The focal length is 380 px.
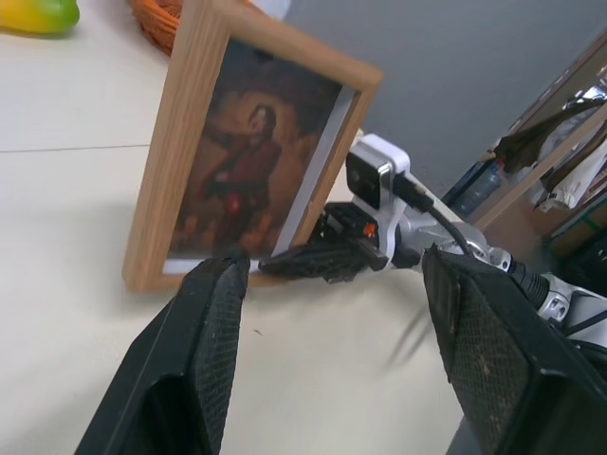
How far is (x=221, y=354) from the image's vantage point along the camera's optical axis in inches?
2.97

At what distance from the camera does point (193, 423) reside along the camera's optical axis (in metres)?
0.064

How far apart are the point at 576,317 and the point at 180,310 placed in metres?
0.410

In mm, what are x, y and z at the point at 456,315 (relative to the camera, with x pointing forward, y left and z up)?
(80, -33, -19)

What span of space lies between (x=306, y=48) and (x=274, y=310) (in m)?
0.187

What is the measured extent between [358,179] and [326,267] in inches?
2.88

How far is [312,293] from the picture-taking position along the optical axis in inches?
12.71

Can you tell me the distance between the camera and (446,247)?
331mm

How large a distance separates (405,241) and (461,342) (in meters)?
0.265

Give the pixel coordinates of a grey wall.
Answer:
(446, 65)

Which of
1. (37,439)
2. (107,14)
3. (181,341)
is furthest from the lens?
(107,14)

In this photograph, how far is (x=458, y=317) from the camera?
8.0cm

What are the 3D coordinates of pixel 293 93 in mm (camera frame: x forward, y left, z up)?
(208, 5, 76)

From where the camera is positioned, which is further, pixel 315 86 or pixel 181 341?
pixel 315 86

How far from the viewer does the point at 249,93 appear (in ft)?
0.623

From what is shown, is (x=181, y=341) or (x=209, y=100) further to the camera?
(x=209, y=100)

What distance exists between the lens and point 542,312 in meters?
0.361

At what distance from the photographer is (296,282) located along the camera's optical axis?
0.323m
